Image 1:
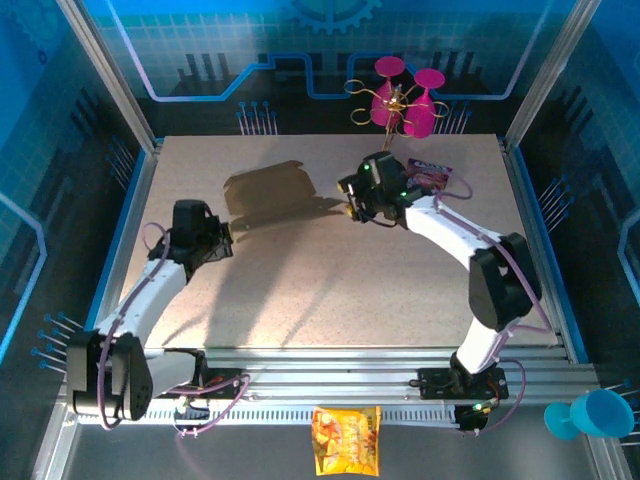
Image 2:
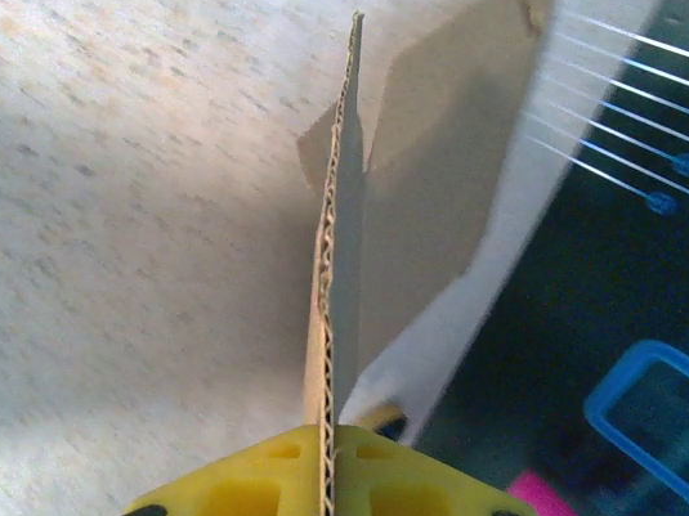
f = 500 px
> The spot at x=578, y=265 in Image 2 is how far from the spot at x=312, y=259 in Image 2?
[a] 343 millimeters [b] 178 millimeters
a
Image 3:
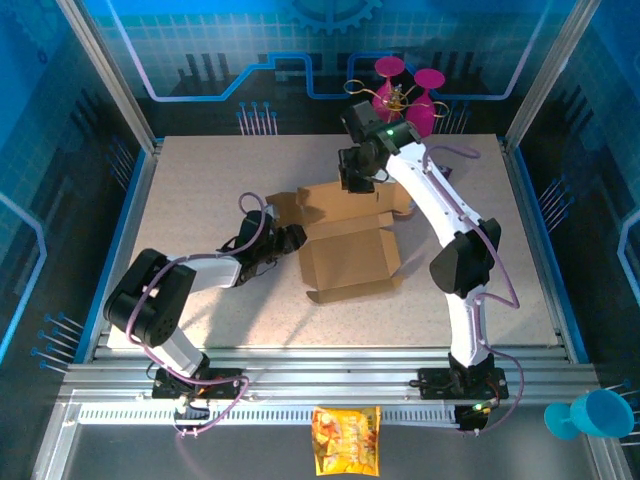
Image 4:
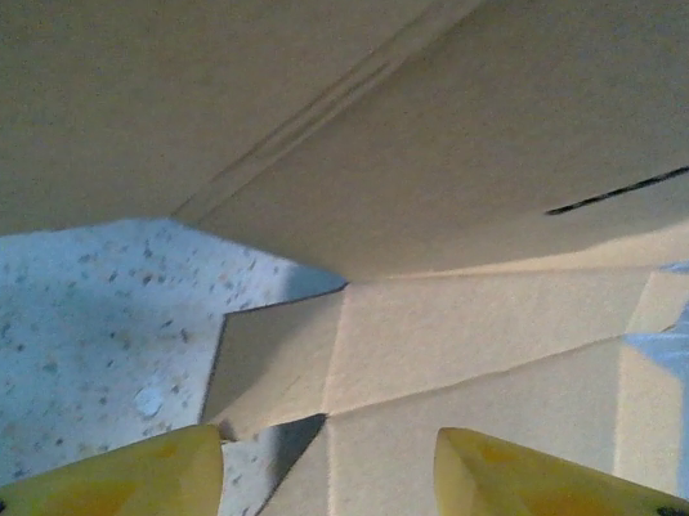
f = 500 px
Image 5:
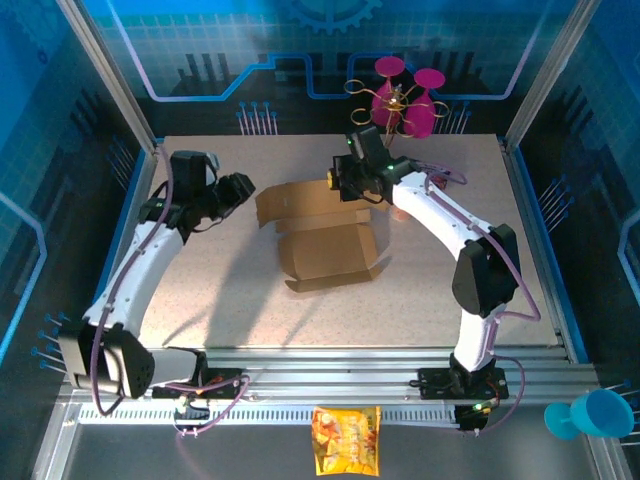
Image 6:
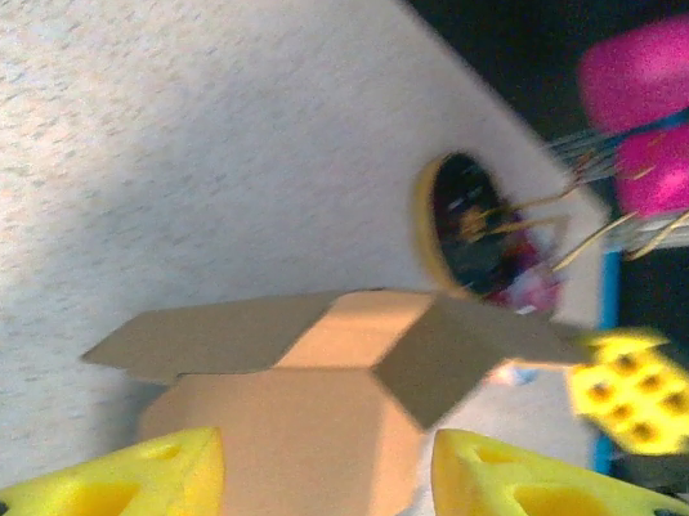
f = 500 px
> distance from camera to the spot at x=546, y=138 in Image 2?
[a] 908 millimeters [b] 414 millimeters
b
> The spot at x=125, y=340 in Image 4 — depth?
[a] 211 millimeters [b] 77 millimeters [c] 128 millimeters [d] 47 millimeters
c
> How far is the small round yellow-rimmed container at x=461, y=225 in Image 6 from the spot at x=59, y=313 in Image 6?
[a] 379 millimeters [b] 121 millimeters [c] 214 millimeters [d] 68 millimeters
a
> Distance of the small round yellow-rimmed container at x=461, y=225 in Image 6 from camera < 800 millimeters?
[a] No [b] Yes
b
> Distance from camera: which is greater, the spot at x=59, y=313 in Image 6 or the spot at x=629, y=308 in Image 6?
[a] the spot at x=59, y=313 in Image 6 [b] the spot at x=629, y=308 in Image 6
b
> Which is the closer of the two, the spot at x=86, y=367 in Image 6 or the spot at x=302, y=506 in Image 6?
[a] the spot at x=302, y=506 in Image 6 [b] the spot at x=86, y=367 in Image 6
b
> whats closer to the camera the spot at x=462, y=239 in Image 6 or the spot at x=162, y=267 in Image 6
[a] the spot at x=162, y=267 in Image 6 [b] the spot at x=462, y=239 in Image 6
a
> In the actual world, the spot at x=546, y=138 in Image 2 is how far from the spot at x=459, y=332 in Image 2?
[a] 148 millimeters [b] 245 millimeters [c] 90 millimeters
b
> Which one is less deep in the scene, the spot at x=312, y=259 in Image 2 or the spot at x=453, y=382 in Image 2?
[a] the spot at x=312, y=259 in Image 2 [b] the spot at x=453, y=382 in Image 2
a
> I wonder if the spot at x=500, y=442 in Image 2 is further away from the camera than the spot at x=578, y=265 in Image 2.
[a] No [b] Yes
b
